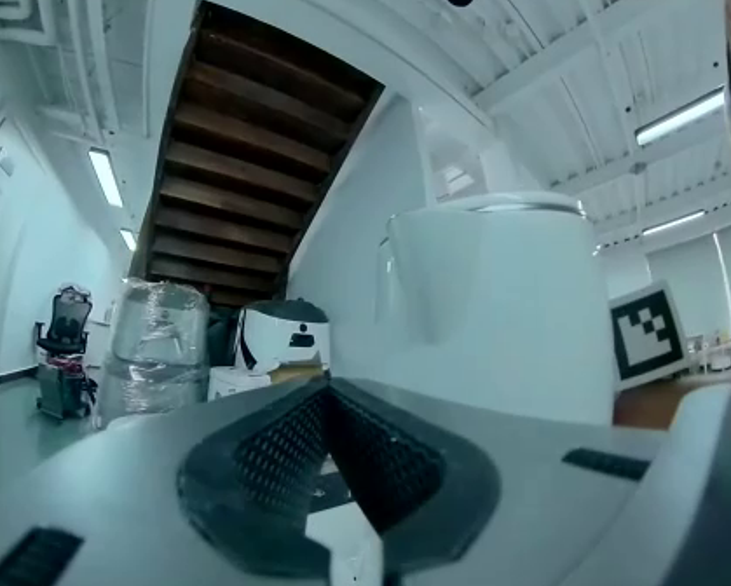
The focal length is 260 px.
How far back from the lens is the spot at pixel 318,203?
2.05 meters

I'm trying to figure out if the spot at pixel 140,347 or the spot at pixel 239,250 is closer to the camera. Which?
the spot at pixel 140,347

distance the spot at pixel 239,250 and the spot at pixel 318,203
0.89 meters

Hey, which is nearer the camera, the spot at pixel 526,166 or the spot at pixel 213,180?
the spot at pixel 213,180

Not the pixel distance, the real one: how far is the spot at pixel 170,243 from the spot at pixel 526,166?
3.62 meters

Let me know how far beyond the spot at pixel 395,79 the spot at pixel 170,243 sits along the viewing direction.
0.54 meters

